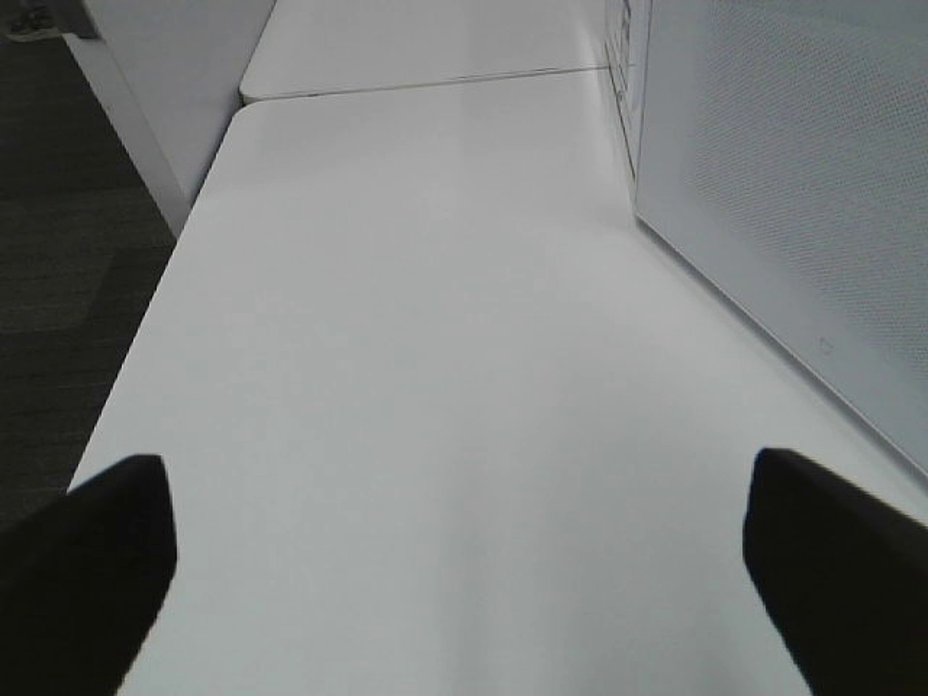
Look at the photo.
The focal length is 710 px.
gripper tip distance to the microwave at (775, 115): 0.316 metres
